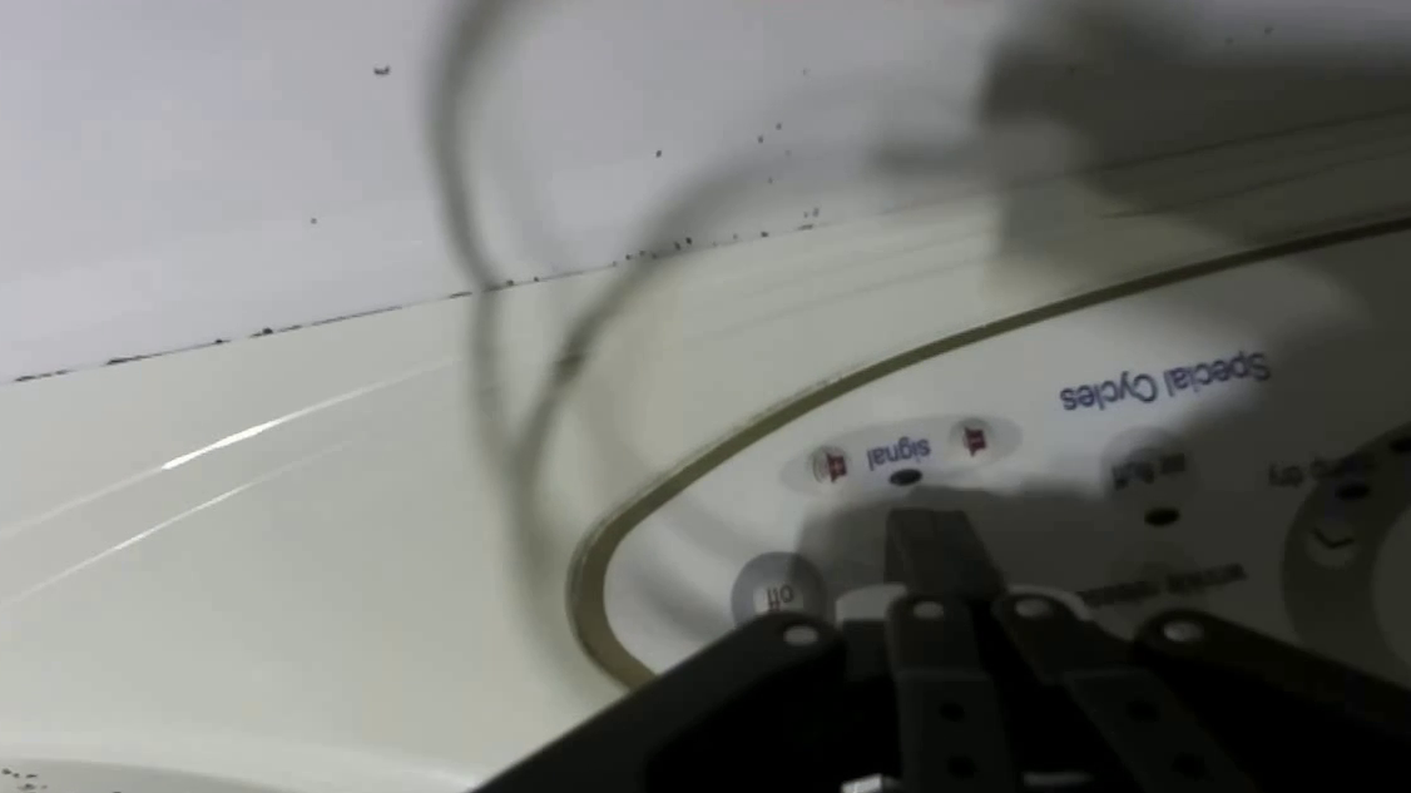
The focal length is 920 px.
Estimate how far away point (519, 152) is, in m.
0.181
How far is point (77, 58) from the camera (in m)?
0.159
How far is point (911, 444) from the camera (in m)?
0.183
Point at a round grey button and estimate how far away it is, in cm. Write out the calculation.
Position in the image: (777, 580)
Edges: (731, 590), (822, 581)
Size in the image = √((822 - 731)² + (590 - 581)²) = 91 px
Physical size ≈ 1.8 cm
Distance from the camera = focal length · physical size / size in the image = 920 · 1.8 / 91 = 18.2 cm
